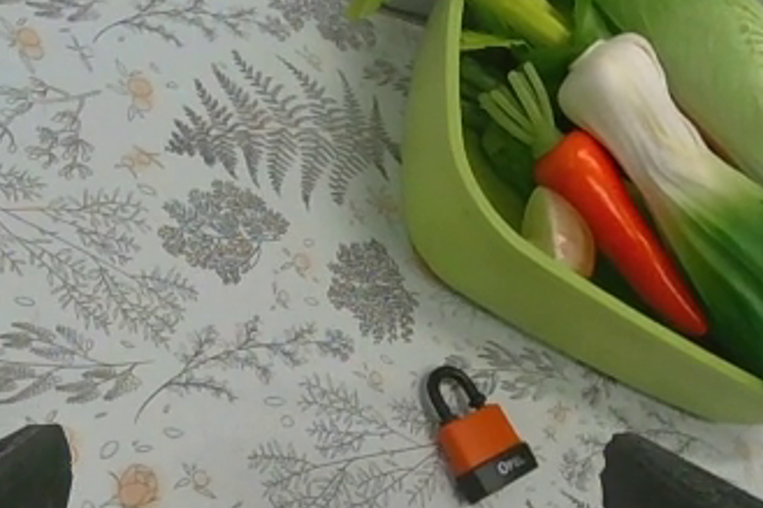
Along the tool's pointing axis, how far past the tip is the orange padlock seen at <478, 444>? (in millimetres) Measured along the approach axis, the fingertips are short of the orange padlock seen at <478, 444> by 178 mm.
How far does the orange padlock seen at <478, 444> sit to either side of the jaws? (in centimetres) Seen from the wrist camera, the orange padlock seen at <478, 444> is offset from the fingertips by 7.1 cm to the right.
